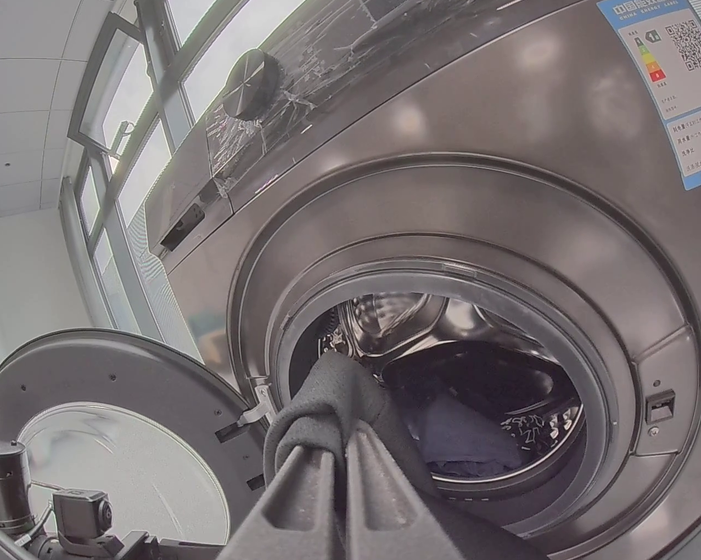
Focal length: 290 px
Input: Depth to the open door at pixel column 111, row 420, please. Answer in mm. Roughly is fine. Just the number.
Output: 242
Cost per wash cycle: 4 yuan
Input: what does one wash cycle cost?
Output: One wash cycle costs 4 yuan.
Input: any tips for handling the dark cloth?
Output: Grip firmly, keep it clear of the rim.
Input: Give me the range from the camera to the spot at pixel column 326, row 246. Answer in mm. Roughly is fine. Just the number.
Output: 225
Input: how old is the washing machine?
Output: Can't tell from the photo.
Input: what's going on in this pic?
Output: A gripper is holding dark fabric at the opening of a front-loading washing machine, with windows in the background.
